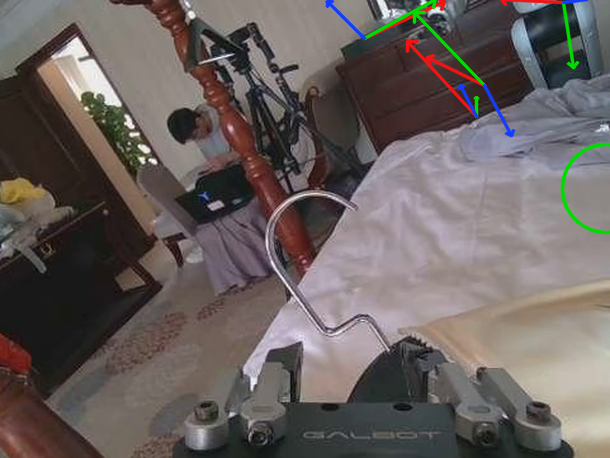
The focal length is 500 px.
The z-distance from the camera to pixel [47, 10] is 4.4 metres.
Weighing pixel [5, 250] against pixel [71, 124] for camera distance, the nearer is pixel [5, 250].
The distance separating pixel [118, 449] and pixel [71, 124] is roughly 3.8 metres.
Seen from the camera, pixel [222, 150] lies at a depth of 3.4 metres.
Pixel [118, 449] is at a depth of 2.1 metres.
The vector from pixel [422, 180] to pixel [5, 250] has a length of 2.7 metres.
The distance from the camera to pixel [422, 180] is 1.3 metres.
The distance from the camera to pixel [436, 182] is 1.3 metres.
